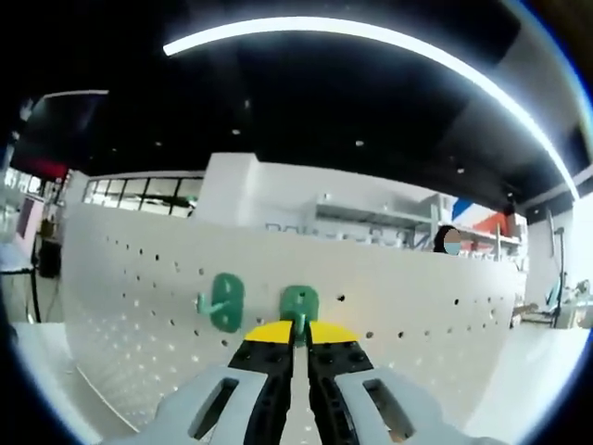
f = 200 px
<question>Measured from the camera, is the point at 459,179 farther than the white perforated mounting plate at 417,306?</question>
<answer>Yes</answer>
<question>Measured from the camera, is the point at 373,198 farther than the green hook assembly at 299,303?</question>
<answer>Yes</answer>
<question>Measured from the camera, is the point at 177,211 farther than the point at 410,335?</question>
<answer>Yes</answer>
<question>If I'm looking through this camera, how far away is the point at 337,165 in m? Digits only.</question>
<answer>2.68</answer>
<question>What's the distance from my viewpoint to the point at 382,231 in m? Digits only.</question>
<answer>2.62</answer>
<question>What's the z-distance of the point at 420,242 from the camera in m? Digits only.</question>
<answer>2.47</answer>
